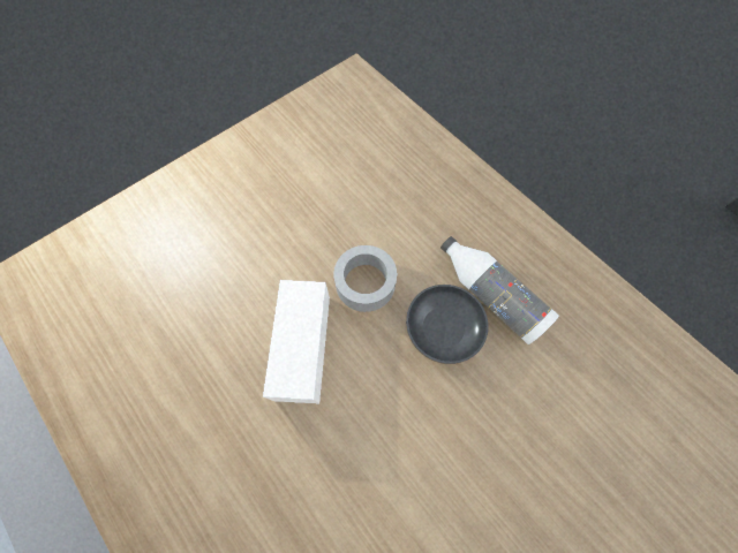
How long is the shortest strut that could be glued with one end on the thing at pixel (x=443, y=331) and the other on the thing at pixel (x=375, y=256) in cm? 3.8
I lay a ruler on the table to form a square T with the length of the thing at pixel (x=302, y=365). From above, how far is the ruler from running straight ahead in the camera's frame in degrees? 87
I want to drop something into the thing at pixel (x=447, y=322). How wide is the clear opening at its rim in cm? 13.1
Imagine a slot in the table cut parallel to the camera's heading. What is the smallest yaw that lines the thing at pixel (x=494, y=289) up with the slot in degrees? 43
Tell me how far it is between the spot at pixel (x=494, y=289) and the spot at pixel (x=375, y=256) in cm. 21.0
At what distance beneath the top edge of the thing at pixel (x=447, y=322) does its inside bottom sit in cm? 3.3
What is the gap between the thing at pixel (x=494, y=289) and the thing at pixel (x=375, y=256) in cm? 9.4
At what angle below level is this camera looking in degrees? 68
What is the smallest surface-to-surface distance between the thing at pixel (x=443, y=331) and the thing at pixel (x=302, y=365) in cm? 13.7
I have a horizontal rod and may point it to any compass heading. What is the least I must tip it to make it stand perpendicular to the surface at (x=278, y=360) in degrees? 90
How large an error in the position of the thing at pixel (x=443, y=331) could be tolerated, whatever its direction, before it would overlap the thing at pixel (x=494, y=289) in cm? 0.6
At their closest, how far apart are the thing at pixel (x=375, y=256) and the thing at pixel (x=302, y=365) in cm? 1.6
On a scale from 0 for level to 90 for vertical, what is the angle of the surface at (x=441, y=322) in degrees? 0
